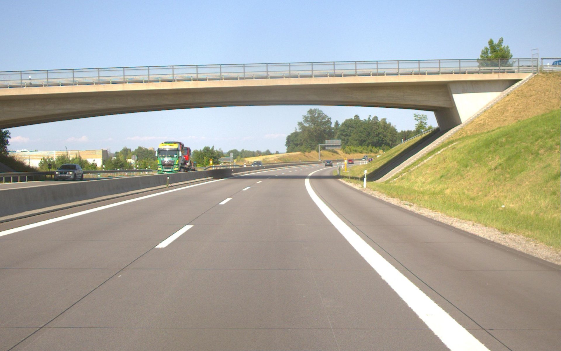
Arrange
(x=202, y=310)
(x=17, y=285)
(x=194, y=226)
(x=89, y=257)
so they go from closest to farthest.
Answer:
(x=202, y=310) < (x=17, y=285) < (x=89, y=257) < (x=194, y=226)

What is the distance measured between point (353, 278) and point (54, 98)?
6878 centimetres

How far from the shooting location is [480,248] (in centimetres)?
1786

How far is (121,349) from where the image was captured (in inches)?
321

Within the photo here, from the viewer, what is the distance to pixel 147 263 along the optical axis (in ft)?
47.8

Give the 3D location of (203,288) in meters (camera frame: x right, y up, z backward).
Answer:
(-0.89, -1.37, -11.88)

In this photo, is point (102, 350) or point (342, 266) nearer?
point (102, 350)

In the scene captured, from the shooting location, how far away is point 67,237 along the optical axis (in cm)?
1938

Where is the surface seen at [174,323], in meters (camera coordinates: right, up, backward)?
(-0.99, -1.44, -9.54)

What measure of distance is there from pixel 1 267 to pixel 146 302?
4.05m

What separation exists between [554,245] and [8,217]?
42.3 feet

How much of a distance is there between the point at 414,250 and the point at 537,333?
8059 millimetres

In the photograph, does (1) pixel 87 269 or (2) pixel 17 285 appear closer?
(2) pixel 17 285

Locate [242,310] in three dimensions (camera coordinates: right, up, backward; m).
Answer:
(-0.37, -1.40, -10.17)

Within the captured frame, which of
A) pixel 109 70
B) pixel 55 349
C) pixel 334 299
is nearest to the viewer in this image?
pixel 55 349

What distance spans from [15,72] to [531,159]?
4435 centimetres

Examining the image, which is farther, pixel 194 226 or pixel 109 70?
pixel 109 70

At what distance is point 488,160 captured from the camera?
54017 mm

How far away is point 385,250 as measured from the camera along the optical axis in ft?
56.2

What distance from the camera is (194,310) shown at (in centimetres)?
1012

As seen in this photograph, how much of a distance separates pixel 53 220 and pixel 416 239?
9634 millimetres

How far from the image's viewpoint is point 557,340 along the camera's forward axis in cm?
862

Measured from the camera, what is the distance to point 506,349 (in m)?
8.10
